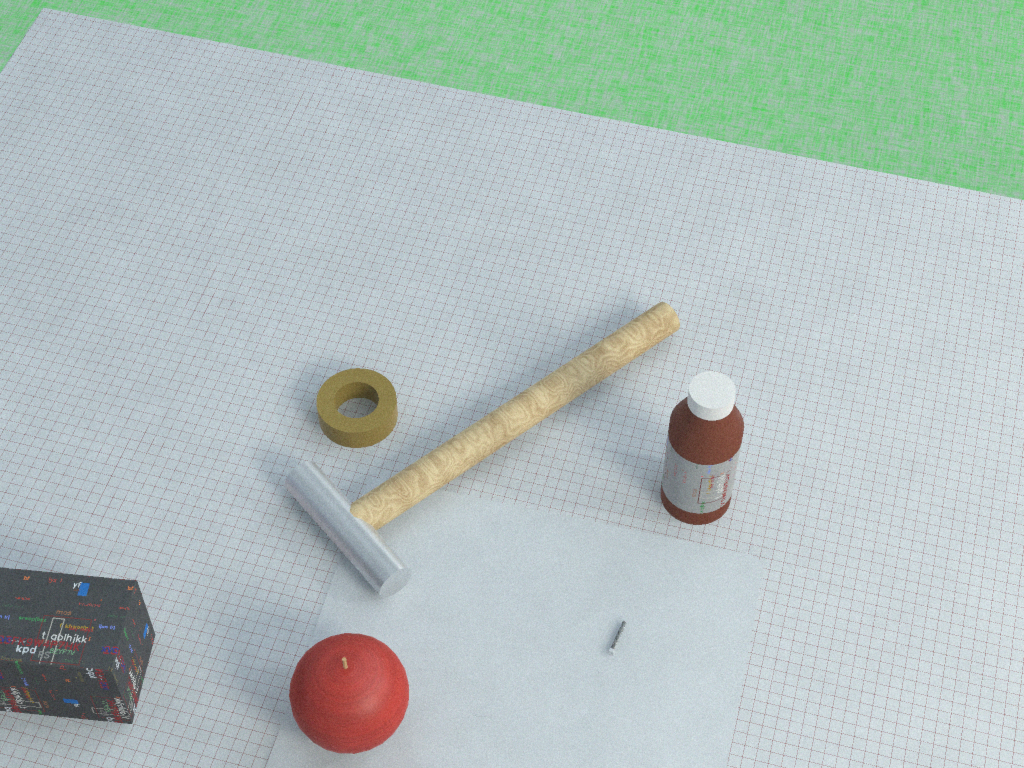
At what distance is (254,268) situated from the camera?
52.44 inches

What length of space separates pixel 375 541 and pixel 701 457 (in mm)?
223

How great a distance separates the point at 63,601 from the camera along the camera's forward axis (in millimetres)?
1073

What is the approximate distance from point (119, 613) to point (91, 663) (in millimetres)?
37

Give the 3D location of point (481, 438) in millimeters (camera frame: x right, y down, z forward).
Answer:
(-21, 38, 1206)

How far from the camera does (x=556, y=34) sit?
265.3cm

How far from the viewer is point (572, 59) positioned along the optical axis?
262.0 centimetres

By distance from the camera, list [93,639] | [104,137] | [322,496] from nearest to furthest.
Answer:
[93,639]
[322,496]
[104,137]

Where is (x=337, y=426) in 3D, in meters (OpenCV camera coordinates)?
(-0.123, 0.030, 1.219)

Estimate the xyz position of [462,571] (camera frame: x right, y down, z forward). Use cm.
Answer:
(-3.3, 12.7, 116.9)

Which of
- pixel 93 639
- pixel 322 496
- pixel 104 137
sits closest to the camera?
pixel 93 639

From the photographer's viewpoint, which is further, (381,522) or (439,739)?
(381,522)

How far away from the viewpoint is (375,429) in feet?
4.00

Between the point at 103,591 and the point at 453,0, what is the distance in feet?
5.86

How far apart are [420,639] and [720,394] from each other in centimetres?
25.4

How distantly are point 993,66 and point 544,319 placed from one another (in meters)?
1.55

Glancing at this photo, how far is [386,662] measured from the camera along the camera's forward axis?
1.06 m

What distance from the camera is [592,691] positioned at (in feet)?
3.66

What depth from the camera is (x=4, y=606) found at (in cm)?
107.1

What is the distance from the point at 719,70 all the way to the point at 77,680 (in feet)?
5.83

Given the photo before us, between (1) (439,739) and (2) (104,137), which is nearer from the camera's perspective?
(1) (439,739)

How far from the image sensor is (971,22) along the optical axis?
2.67 metres
